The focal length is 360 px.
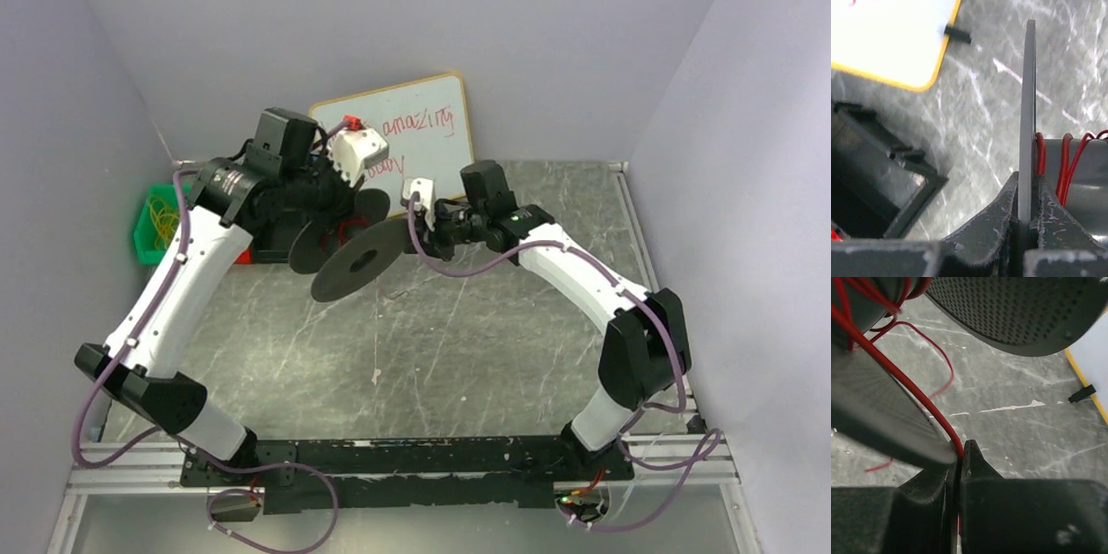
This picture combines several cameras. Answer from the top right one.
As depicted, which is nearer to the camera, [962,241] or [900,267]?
[900,267]

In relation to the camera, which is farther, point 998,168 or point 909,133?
point 909,133

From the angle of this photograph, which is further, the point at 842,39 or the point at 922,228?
the point at 922,228

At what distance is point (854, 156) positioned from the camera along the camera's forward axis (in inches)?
21.34

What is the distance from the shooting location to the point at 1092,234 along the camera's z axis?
0.471ft

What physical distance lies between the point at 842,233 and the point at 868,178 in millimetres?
97

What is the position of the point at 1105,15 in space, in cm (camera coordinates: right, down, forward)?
(17.0, -15.6, 42.8)

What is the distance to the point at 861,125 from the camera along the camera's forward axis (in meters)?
0.45

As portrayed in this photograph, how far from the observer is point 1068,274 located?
3.1 cm

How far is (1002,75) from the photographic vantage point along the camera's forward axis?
1.554 ft

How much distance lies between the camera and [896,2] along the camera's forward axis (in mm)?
428

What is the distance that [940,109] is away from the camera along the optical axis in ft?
1.65

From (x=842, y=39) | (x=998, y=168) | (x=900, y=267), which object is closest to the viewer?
(x=900, y=267)

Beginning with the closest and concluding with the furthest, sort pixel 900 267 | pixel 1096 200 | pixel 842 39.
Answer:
pixel 900 267, pixel 1096 200, pixel 842 39

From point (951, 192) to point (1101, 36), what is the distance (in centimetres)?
28.4

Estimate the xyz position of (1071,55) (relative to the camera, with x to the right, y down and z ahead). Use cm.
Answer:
(13.1, -10.7, 44.3)

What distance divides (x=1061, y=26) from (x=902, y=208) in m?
0.30

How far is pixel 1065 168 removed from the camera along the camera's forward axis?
15.4cm

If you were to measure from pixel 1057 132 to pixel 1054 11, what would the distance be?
6.18 inches

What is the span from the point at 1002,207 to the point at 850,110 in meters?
0.40

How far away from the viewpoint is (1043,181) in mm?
126

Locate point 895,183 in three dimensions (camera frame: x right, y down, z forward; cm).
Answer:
(-9.6, 6.2, 52.2)

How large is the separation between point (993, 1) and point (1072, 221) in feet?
1.44
